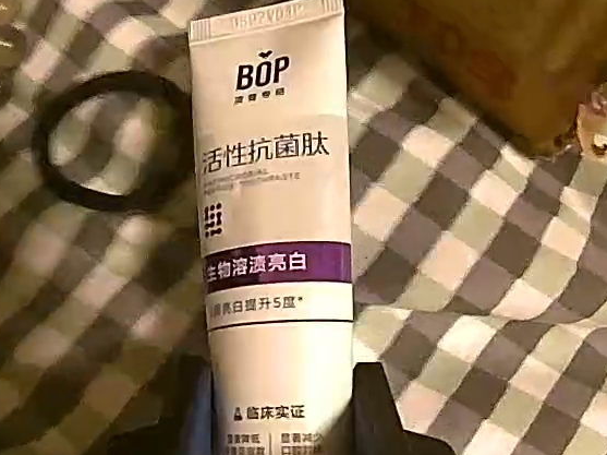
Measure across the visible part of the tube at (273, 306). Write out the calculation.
Real size: about 2.6 cm
Edge pixels: (205, 309), (353, 304)
Apparent size = sqrt((353 - 205)^2 + (309 - 304)^2) = 148 px
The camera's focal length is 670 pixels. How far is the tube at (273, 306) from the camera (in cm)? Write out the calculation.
Depth = focal length * real size / apparent size = 670 * 2.6 / 148 = 11.8 cm
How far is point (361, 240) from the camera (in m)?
0.145
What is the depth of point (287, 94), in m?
0.123
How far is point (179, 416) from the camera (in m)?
0.098
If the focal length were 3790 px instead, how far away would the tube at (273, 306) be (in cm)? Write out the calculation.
Depth = focal length * real size / apparent size = 3790 * 2.6 / 148 = 66.6 cm
